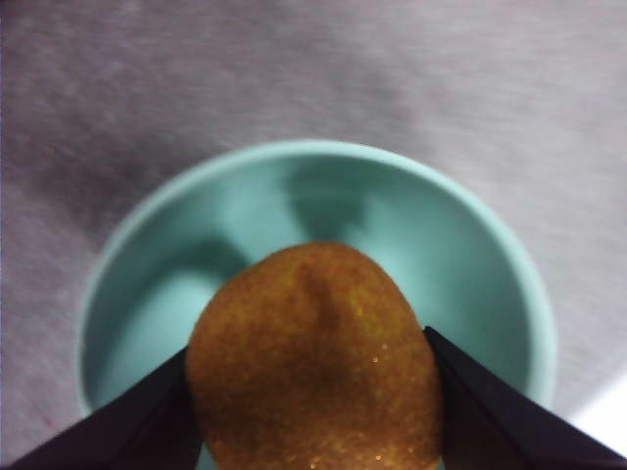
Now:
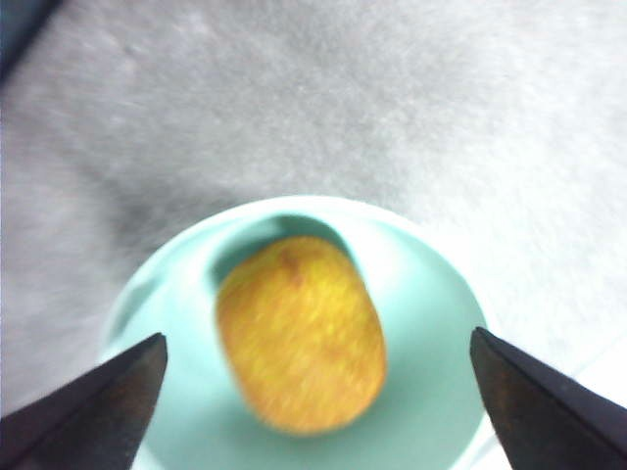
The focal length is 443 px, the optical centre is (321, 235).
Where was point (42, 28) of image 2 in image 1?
out of view
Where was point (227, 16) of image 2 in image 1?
out of view
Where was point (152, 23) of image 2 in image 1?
out of view
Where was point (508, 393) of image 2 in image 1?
on the gripper
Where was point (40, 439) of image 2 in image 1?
on the gripper
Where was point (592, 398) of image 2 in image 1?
on the gripper
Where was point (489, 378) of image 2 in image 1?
on the gripper
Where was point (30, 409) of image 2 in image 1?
on the gripper
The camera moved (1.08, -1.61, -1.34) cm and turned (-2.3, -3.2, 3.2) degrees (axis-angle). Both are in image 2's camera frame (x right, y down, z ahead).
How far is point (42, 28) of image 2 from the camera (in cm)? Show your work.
Match in image 1: out of view, so can't triangulate
Depth ≈ 15.3 cm
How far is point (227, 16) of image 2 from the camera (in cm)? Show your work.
Match in image 1: out of view, so can't triangulate
Depth ≈ 15.4 cm
